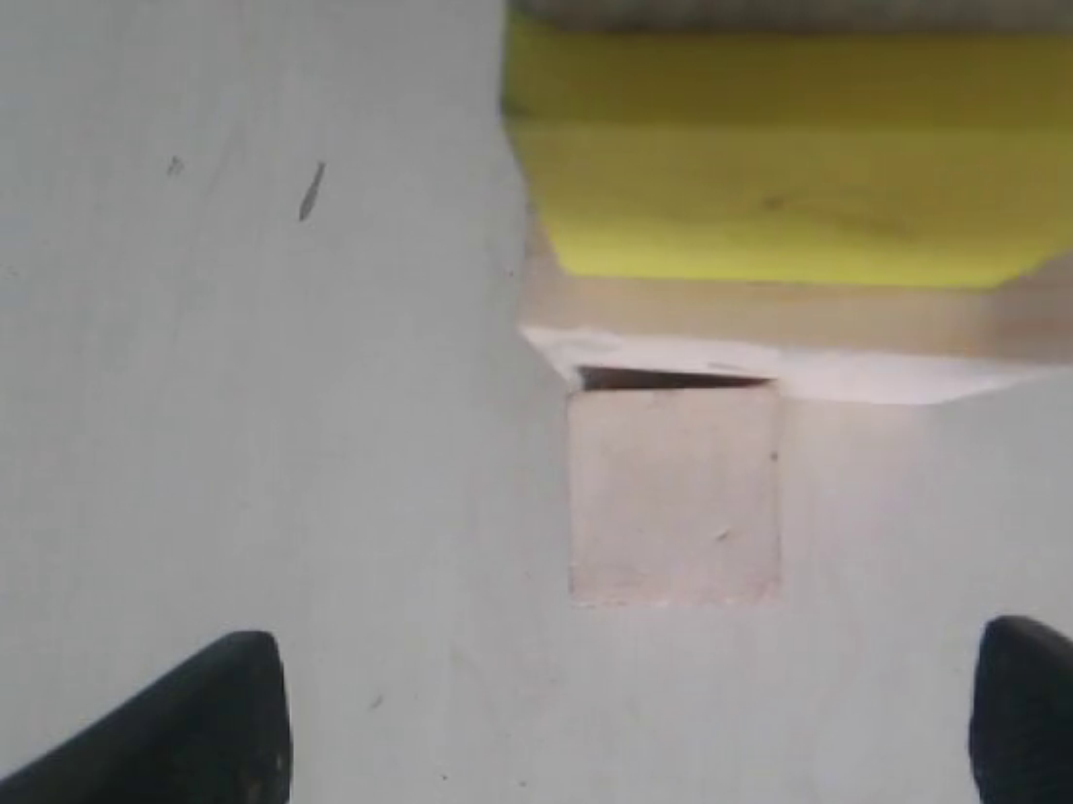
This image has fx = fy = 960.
> Along the viewing direction, how far away is the yellow cube at pixel column 848, row 160? Measure in centimeters.
8.1
> teleop here, will the small pale wood cube at pixel column 671, row 465 fit between the pads at 7 centimetres open? (yes/no)
yes
